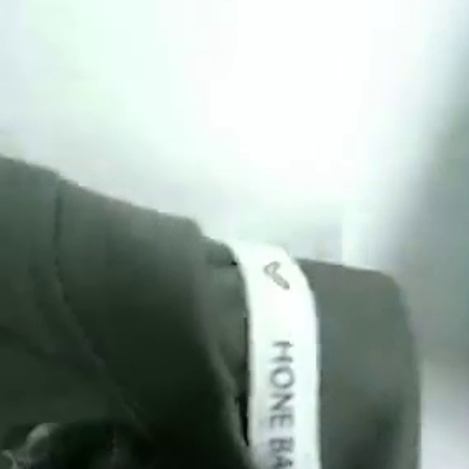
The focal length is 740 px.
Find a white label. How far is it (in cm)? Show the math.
Position in the image: (277, 384)
Edge pixels: (249, 388), (319, 381)
Size in the image = sqrt((319 - 249)^2 + (388 - 381)^2) = 70 px
Actual size ≈ 1.1 cm
Depth = focal length * actual size / size in the image = 740 * 1.1 / 70 = 11.6 cm
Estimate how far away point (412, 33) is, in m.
0.114
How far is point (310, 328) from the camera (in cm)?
10.8
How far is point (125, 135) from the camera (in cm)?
11.7
